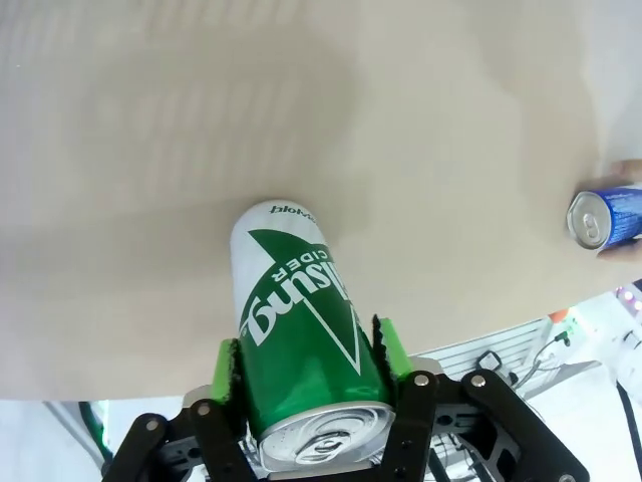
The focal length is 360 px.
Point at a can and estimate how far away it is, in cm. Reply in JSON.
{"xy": [317, 392], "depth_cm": 10.2}
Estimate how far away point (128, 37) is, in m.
0.136
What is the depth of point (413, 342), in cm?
31.6
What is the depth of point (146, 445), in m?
0.084
